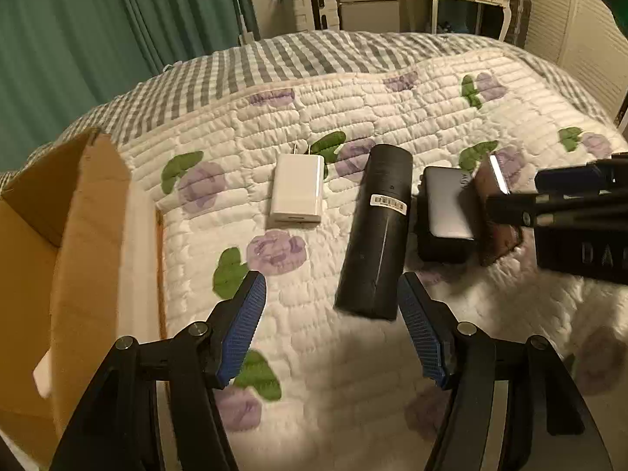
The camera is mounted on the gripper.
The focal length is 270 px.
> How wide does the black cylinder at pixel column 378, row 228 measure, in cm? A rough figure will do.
I'd estimate 4 centimetres.
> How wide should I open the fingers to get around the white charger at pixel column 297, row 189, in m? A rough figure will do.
Around 0.04 metres across.
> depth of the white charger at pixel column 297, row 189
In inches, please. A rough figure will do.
Maybe 8 inches.
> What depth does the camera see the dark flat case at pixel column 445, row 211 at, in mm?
Its depth is about 171 millimetres.
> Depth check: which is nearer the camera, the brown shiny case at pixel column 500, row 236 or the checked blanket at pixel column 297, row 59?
It looks like the brown shiny case is nearer.
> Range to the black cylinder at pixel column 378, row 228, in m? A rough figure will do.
Depth: 0.18 metres.
